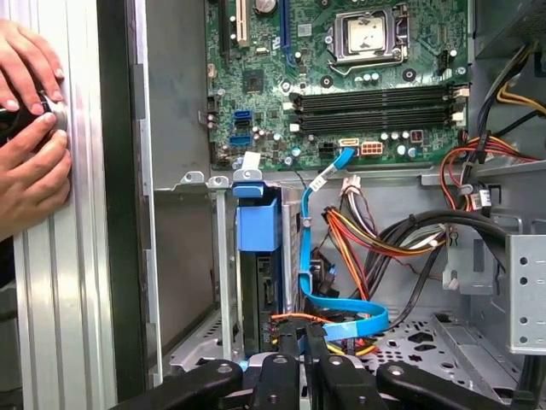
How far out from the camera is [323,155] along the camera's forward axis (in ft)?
1.075

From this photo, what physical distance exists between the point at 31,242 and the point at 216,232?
0.814ft

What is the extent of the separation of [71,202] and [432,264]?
0.409m

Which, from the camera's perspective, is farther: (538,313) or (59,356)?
(59,356)

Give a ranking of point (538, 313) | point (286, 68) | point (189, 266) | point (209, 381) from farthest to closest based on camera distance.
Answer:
1. point (286, 68)
2. point (189, 266)
3. point (538, 313)
4. point (209, 381)

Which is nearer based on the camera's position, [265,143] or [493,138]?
[493,138]

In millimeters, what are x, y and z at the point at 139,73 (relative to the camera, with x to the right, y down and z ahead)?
(-78, -80, 197)

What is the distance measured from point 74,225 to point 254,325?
1.009ft

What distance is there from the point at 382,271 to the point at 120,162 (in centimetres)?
21.5

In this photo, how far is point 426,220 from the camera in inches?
10.61

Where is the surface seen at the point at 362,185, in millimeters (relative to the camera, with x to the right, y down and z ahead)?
(88, -23, 333)

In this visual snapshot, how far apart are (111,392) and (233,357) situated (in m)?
0.291

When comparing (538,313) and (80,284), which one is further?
(80,284)

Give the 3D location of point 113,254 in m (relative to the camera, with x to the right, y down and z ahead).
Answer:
(-0.094, 0.027, 0.199)

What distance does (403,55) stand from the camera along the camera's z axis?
0.309m

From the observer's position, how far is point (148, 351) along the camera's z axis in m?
0.203

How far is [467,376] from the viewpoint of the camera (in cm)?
22.5

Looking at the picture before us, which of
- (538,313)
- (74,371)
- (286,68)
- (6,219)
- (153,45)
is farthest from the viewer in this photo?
(74,371)

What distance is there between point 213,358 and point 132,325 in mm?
61

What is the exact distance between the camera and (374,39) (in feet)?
1.021

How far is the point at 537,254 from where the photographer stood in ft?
0.548

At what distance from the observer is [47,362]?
1.374 feet

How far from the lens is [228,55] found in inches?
13.43
